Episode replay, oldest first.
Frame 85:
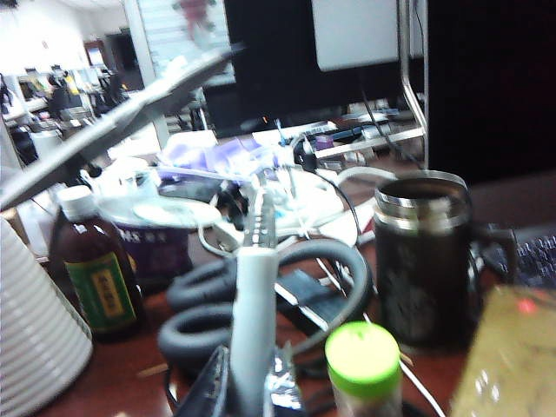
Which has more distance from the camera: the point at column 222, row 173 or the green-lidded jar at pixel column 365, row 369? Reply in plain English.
Of the pair the green-lidded jar at pixel column 365, row 369 and the point at column 222, row 173, the one farther out is the point at column 222, row 173.
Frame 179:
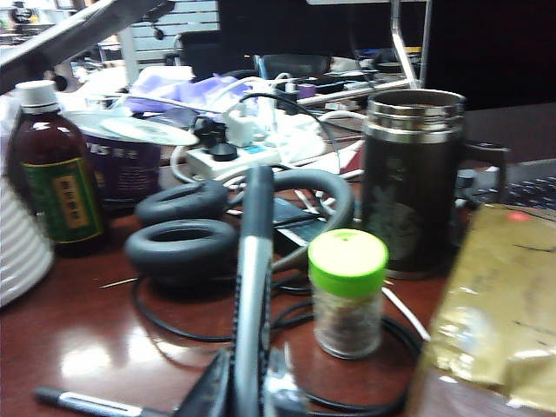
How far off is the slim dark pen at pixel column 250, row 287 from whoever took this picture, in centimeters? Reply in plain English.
The camera's distance to the slim dark pen at pixel column 250, row 287 comes out to 10.1 cm.
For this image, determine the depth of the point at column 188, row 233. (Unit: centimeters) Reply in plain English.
The depth at the point at column 188, row 233 is 37.0 cm.
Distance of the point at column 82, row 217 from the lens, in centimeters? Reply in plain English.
The picture puts the point at column 82, row 217 at a depth of 40.5 cm.
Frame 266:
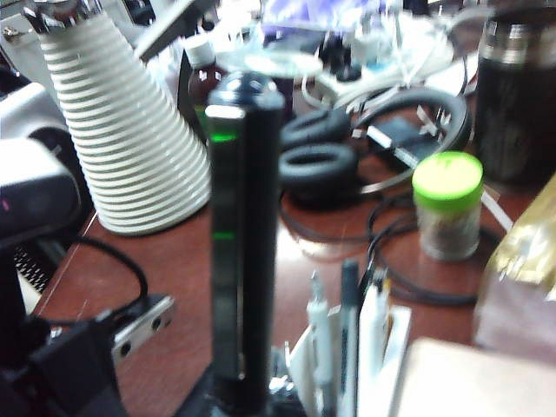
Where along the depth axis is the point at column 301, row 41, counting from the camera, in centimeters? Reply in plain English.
The point at column 301, row 41 sits 82.2 cm from the camera.
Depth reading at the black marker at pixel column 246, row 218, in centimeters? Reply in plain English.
The black marker at pixel column 246, row 218 lies at roughly 6.1 cm from the camera.
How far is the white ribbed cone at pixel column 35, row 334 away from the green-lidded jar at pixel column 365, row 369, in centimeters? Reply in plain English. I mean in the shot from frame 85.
The 3D distance between the white ribbed cone at pixel column 35, row 334 and the green-lidded jar at pixel column 365, row 369 comes to 31.0 cm.
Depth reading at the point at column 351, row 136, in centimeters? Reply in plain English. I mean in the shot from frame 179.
The point at column 351, row 136 appears at a camera distance of 75.3 cm.
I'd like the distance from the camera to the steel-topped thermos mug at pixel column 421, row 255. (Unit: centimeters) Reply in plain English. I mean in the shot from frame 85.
In camera coordinates, the steel-topped thermos mug at pixel column 421, row 255 has a depth of 32.9 cm.
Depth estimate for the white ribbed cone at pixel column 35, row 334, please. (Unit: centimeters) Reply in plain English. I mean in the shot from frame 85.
The white ribbed cone at pixel column 35, row 334 sits 37.5 cm from the camera.
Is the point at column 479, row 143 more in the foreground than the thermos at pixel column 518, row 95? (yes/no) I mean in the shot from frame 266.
No
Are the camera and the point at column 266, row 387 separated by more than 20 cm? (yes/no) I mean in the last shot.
No
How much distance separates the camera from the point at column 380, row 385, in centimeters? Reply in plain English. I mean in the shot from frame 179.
The point at column 380, row 385 lies at roughly 26.1 cm from the camera.
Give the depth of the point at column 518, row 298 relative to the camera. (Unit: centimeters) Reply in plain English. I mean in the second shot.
The depth of the point at column 518, row 298 is 19.2 cm.
